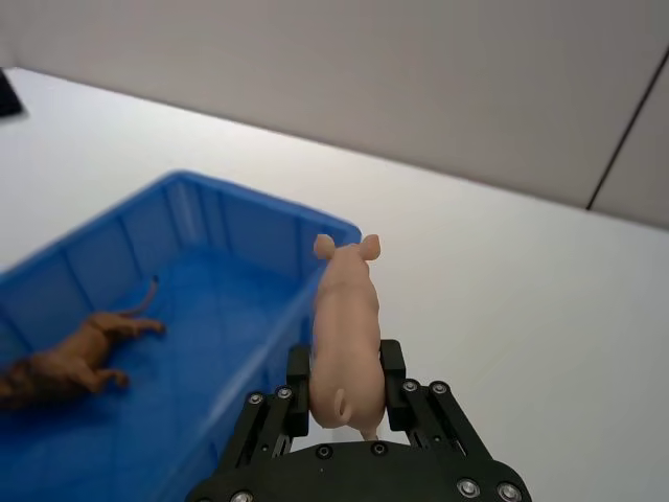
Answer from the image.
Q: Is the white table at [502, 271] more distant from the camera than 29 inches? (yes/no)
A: No.
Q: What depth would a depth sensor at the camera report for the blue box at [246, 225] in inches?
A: 13.4
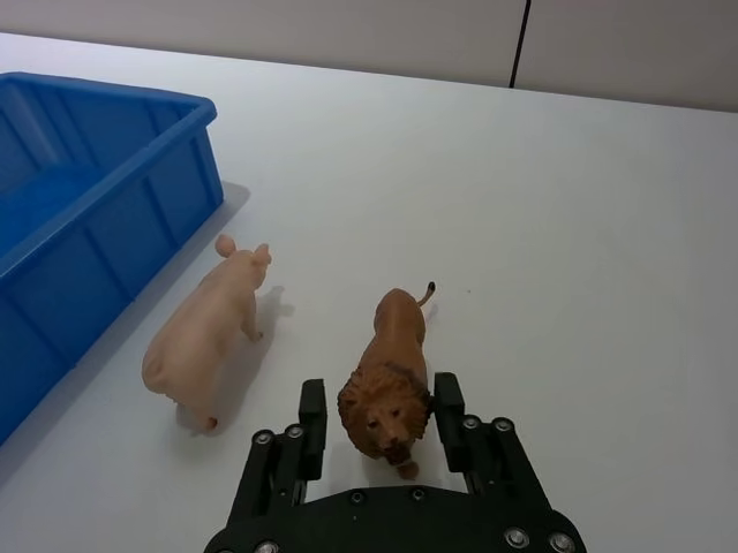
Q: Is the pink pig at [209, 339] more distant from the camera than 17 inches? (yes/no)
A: No.
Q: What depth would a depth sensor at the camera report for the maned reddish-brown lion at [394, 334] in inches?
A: 6.8
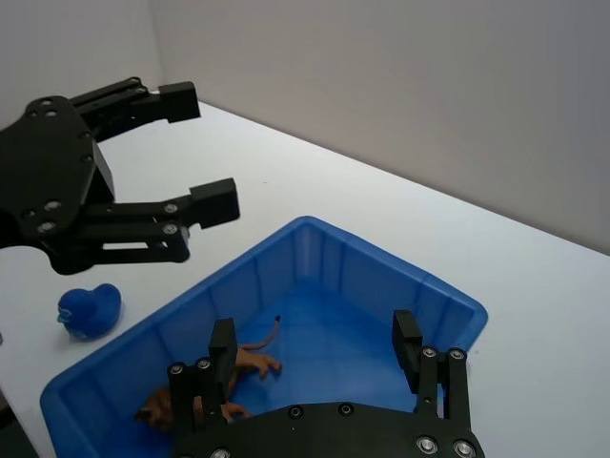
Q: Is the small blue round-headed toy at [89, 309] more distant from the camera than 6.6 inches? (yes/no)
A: Yes.
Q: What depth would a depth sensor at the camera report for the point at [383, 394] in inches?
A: 11.3
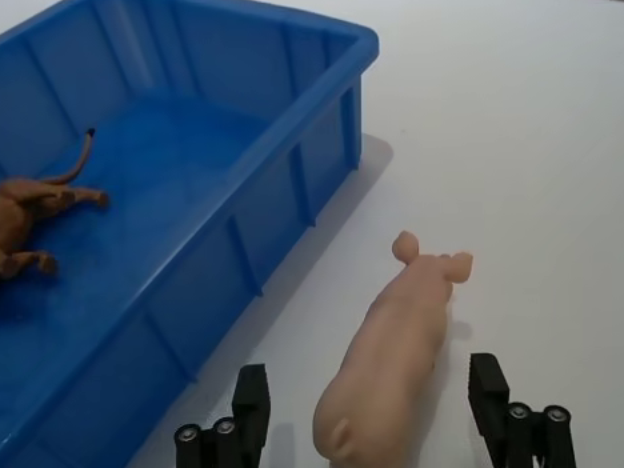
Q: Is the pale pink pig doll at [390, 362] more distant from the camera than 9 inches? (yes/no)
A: No.
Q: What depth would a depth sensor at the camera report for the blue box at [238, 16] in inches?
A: 11.0
